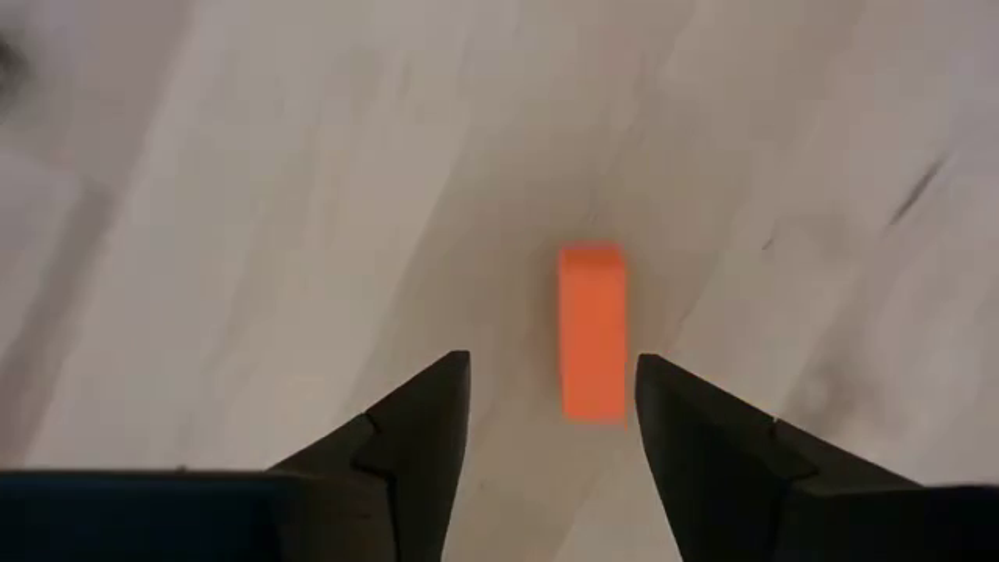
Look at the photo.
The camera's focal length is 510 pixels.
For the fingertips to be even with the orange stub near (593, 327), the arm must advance 2 in.
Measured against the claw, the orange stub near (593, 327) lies right.
